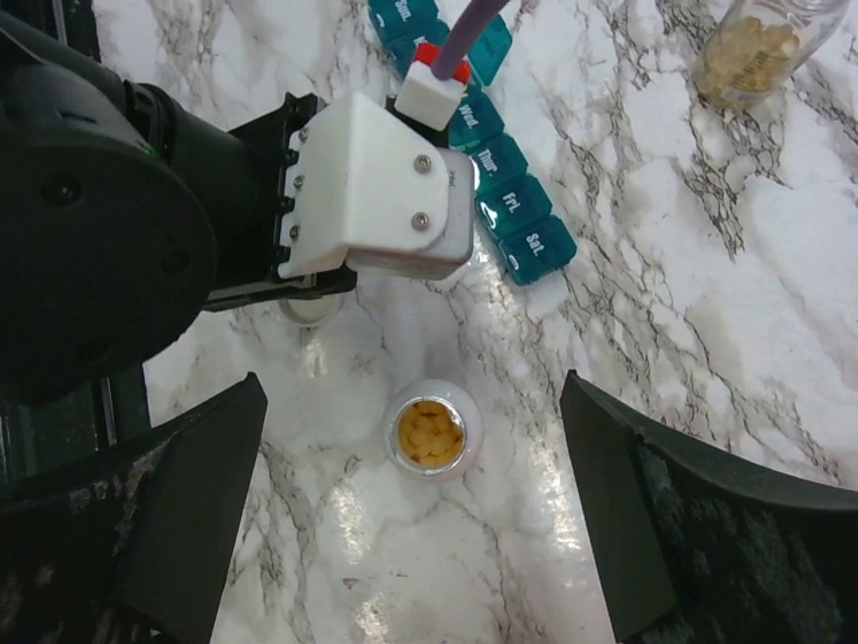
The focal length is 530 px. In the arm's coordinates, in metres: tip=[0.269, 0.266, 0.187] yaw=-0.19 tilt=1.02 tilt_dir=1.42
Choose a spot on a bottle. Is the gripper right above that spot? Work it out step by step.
Bottle: at (764, 39)
Where the gripper would land: (430, 397)
Gap right in the picture ≈ 0.174 m
Gap up in the picture ≈ 0.181 m
Picture right, in the arm's axes = (cos(yaw), sin(yaw)) = (cos(-0.19), sin(-0.19)) = (0.982, -0.189)
Picture up, in the arm's axes = (-sin(yaw), cos(yaw)) = (0.189, 0.982)
Move = gap right × picture right + gap up × picture up = 0.174 × (0.982, -0.189) + 0.181 × (0.189, 0.982) = (0.205, 0.145) m
Goal = tip + move = (0.269, 0.266) + (0.205, 0.145) = (0.474, 0.411) m
Length of the move = √(0.205² + 0.145²) = 0.251 m
Lined up (within 0.02 m)? 0.251 ≥ 0.02, so no
